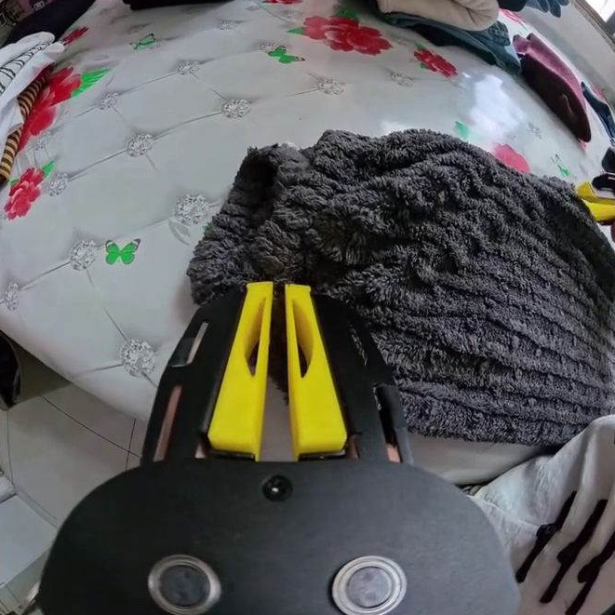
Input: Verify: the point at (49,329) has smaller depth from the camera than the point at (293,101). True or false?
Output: true
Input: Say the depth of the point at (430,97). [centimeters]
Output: ~30 cm
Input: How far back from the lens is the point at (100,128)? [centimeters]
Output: ~23 cm
